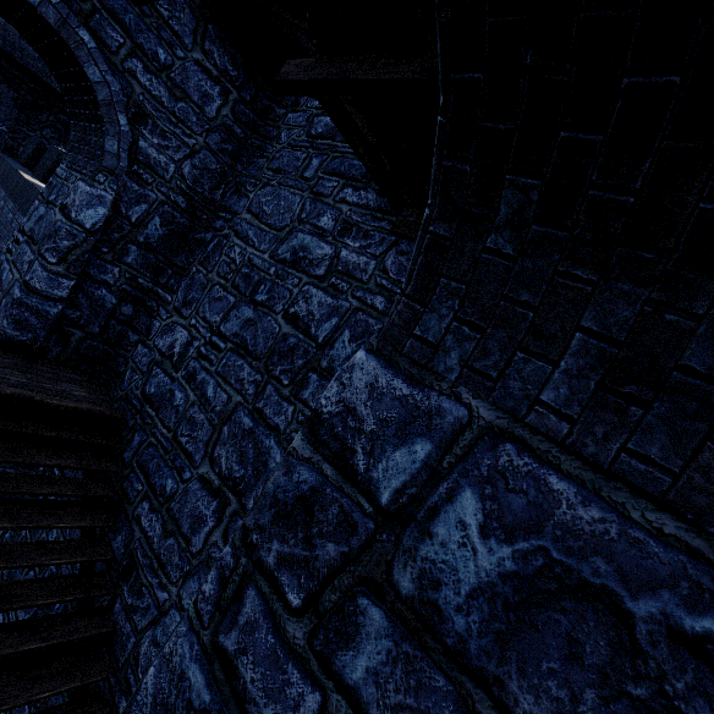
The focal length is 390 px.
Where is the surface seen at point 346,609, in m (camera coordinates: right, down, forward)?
(-0.04, 1.11, 1.72)

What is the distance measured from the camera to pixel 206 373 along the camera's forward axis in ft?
18.0

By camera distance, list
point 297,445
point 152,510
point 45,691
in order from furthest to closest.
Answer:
point 152,510, point 45,691, point 297,445

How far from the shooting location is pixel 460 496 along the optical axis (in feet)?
5.34

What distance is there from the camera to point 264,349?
5011 millimetres

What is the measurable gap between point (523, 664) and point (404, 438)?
0.91m

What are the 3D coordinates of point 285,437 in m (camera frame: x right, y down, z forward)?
(-0.79, 0.88, 4.35)

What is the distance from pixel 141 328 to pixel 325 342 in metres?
4.09

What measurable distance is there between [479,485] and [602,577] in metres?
0.49

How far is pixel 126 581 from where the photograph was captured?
4.90 m

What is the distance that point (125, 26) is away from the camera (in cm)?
531

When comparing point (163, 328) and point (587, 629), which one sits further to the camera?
point (163, 328)

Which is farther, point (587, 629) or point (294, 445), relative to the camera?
point (294, 445)

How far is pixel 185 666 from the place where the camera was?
2.07 m

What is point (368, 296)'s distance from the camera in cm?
440

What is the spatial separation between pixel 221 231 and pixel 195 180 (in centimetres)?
108

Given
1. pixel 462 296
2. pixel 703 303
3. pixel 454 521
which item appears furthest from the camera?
pixel 462 296

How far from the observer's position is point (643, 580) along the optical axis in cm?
125

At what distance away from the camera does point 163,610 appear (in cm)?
444

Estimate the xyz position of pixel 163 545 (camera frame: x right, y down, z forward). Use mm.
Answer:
(-2328, 2269, 4776)

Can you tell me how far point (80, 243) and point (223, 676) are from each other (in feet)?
19.9

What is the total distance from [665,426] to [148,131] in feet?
23.9
